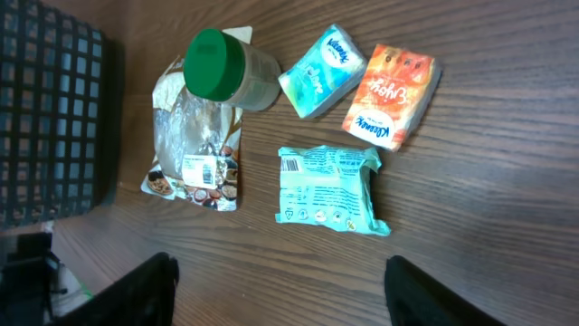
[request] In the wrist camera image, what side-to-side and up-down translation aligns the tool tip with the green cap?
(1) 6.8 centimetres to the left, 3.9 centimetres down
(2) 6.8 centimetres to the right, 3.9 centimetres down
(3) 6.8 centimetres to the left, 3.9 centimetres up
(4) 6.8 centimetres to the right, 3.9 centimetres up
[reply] (3)
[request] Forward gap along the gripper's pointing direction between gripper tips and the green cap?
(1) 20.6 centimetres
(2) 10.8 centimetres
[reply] (1)
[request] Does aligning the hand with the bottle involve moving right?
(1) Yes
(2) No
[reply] (2)
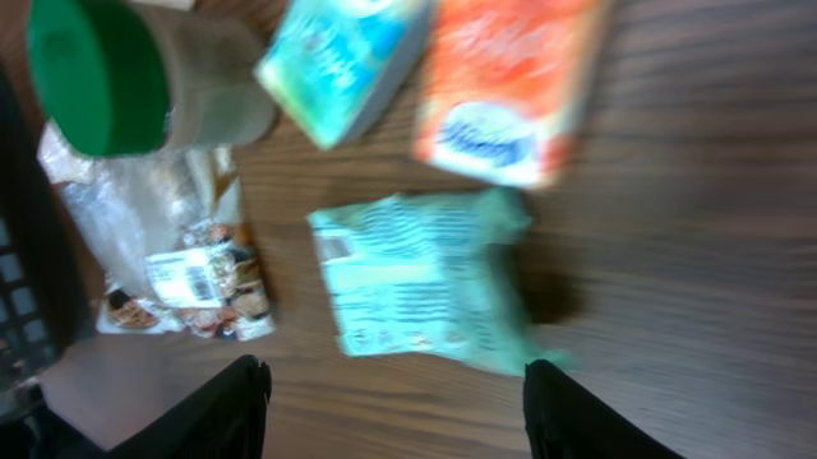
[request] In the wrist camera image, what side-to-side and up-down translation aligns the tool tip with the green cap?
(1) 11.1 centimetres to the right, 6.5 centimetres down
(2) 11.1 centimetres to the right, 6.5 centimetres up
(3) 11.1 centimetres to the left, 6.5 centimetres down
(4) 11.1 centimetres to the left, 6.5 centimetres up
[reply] (4)
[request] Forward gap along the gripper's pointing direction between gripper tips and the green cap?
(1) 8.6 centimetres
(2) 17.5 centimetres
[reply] (1)
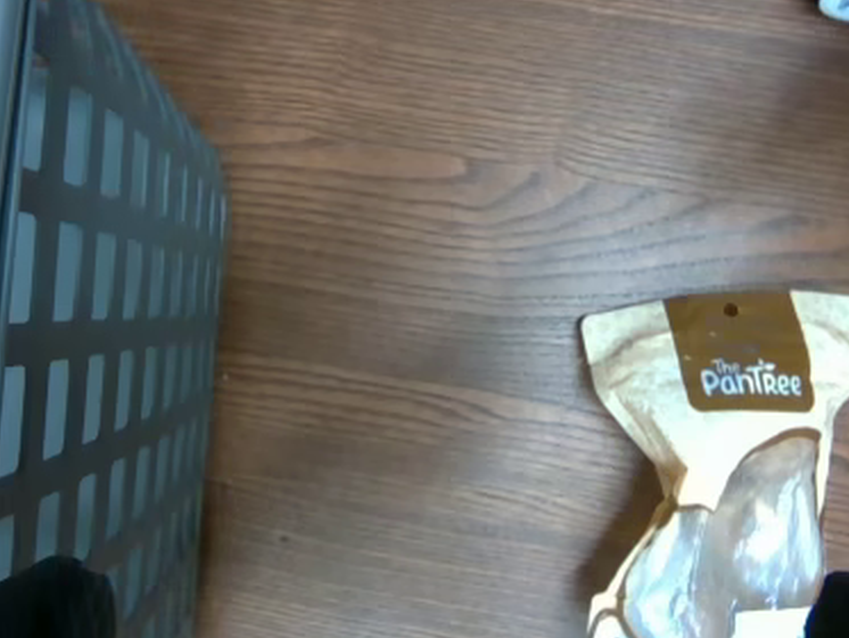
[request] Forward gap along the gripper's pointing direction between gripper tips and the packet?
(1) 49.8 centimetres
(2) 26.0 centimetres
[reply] (2)
